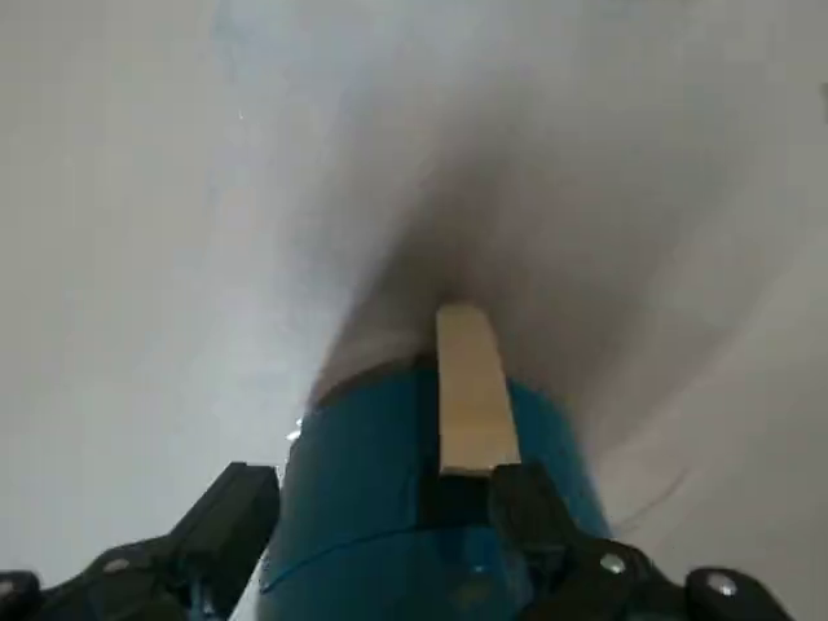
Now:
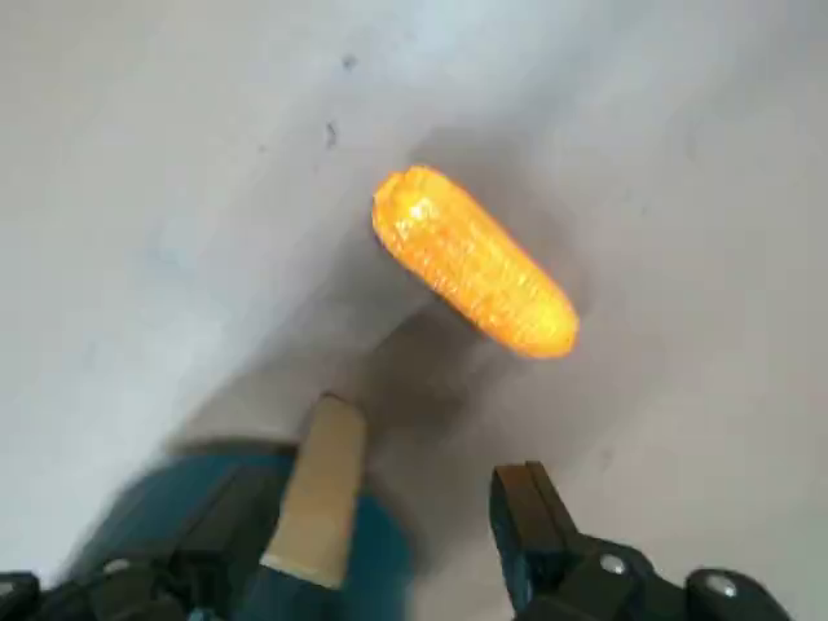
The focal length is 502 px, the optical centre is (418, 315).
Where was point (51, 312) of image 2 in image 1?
[160, 161]
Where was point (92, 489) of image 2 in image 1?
[267, 354]
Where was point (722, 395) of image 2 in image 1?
out of view
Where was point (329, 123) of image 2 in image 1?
out of view
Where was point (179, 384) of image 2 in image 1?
[311, 197]
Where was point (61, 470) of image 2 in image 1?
[232, 343]
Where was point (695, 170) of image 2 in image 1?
out of view
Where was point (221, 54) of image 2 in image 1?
out of view
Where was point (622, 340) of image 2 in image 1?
out of view
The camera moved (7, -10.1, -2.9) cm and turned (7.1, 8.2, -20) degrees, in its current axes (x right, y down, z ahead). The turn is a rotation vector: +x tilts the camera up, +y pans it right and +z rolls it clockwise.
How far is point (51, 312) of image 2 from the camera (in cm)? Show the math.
In image 1: (160, 161)
Lens distortion: small
Without the rotation = (160, 161) rotated by (-7.1, -8.2, 20) degrees = (139, 123)
Disparity in y = 123 − 312 = -189 px
Pixels from centre = 123 − 315 = -192 px
Depth = (focal length × move down − pixels from centre × move ahead) / disparity = (502 × (-10.1) − (-192) × (-2.9)) / (-189) = (-5070.2 − 556.8) / (-189) = -5627 / (-189) = 29.8 cm
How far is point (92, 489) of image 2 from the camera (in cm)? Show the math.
In image 1: (267, 354)
Lens distortion: small
Without the rotation = (267, 354) rotated by (-7.1, -8.2, 20) degrees = (168, 349)
Disparity in y = 349 − 489 = -140 px
Pixels from centre = 349 − 315 = 34 px
Depth = (focal length × move down − pixels from centre × move ahead) / disparity = (502 × (-10.1) − 34 × (-2.9)) / (-140) = (-5070.2 − (-98.6)) / (-140) = -4971.6 / (-140) = 35.5 cm
